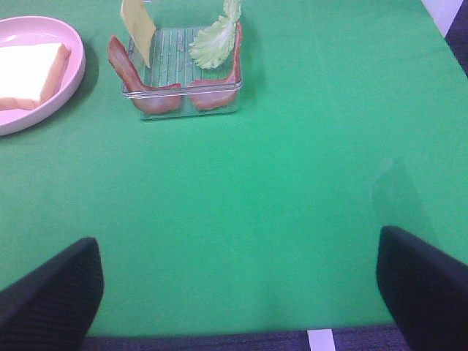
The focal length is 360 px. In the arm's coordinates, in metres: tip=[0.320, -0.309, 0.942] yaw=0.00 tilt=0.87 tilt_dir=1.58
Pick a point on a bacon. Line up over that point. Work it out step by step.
Bacon: pixel (161, 104)
Where the gripper would land: (230, 323)
Offset right in the picture ~ -0.079 m
Offset up in the picture ~ 0.230 m
Picture right, in the arm's axes = (cos(yaw), sin(yaw)) = (cos(0.00), sin(0.00)) = (1.000, 0.000)
Picture up, in the arm's axes = (-sin(yaw), cos(yaw)) = (0.000, 1.000)
Move = offset right * picture right + offset up * picture up = -0.079 * (1.000, 0.000) + 0.230 * (0.000, 1.000) = (-0.079, 0.230) m
Target = tip + move = (0.320, -0.309) + (-0.079, 0.230) = (0.241, -0.079) m
Distance to move = sqrt((-0.079)**2 + 0.230**2) = 0.243 m
Already lined up (within 0.02 m)? 0.243 >= 0.02, so no
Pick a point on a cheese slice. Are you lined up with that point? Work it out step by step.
Cheese slice: pixel (140, 25)
Where the gripper would land: (230, 323)
Offset right in the picture ~ -0.119 m
Offset up in the picture ~ 0.362 m
Picture right, in the arm's axes = (cos(yaw), sin(yaw)) = (cos(0.00), sin(0.00)) = (1.000, 0.000)
Picture up, in the arm's axes = (-sin(yaw), cos(yaw)) = (0.000, 1.000)
Move = offset right * picture right + offset up * picture up = -0.119 * (1.000, 0.000) + 0.362 * (0.000, 1.000) = (-0.119, 0.362) m
Target = tip + move = (0.320, -0.309) + (-0.119, 0.362) = (0.201, 0.053) m
Distance to move = sqrt((-0.119)**2 + 0.362**2) = 0.381 m
Lined up (within 0.02 m)? 0.381 >= 0.02, so no
